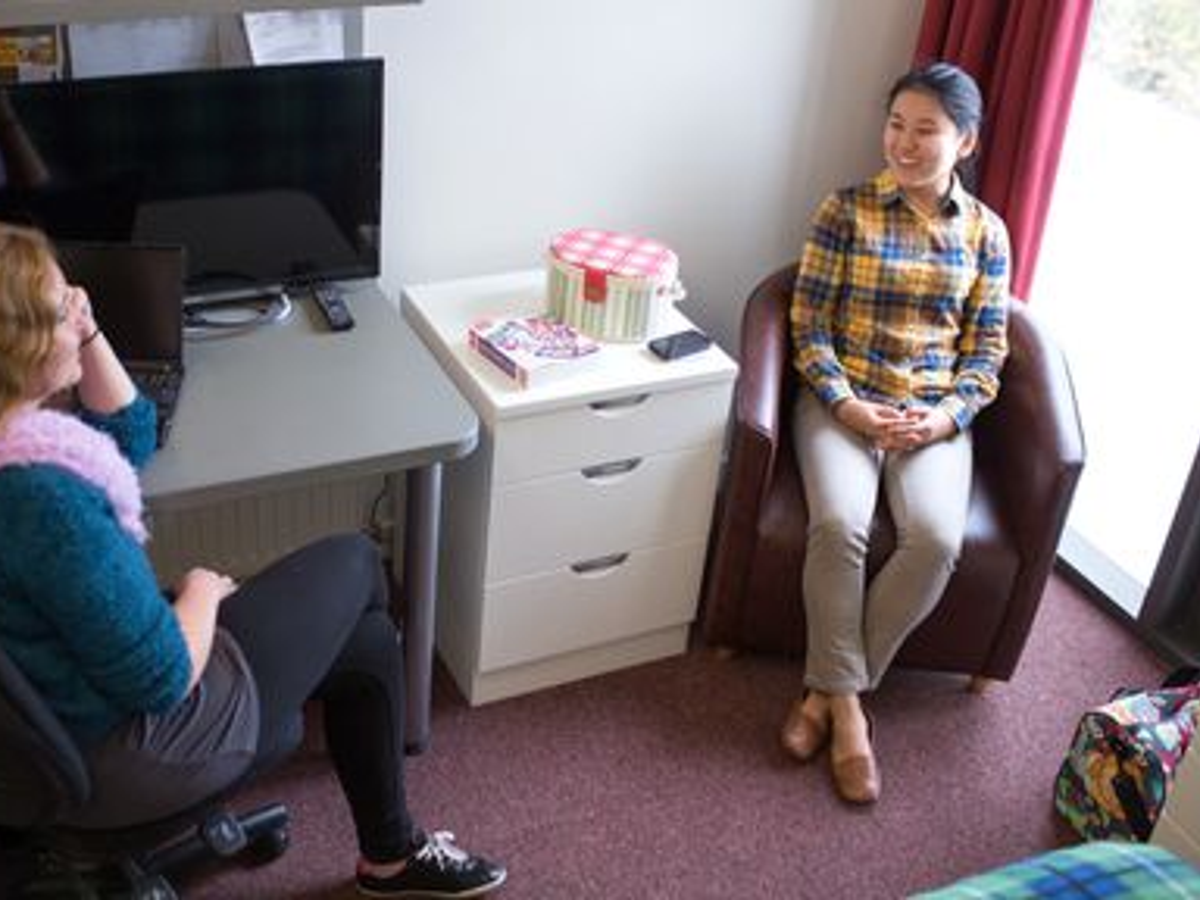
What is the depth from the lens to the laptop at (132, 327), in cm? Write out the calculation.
Edges: (58, 243), (166, 438)
True size parallel to the image plane: about 33.7 cm
Apparent size = sqrt((166 - 58)^2 + (438 - 243)^2) = 223 px
Focal length: about 1380 px
Depth = focal length * true size / apparent size = 1380 * 33.7 / 223 = 208.5 cm
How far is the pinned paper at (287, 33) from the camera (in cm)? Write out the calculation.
Edges: (245, 40), (344, 33)
True size parallel to the image plane: about 16.6 cm
Apparent size = sqrt((344 - 245)^2 + (40 - 33)^2) = 99 px
Depth = focal length * true size / apparent size = 1380 * 16.6 / 99 = 231.4 cm
